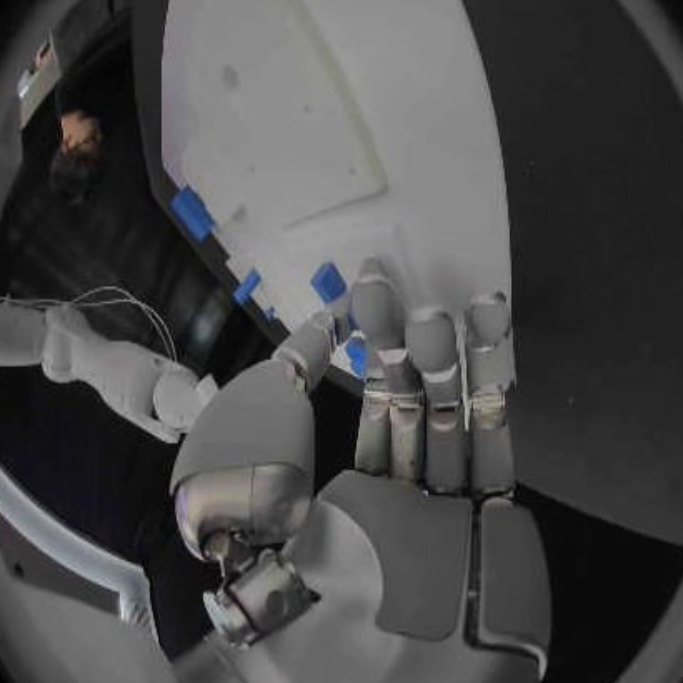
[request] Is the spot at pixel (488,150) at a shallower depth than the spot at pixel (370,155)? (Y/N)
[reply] Y
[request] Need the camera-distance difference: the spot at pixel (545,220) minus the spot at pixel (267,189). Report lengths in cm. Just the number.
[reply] -8.0
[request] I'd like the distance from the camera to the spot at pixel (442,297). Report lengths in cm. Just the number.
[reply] 12.3
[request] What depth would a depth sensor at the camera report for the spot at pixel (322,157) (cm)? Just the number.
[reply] 9.6
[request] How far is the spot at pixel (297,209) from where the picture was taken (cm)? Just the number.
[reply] 13.8
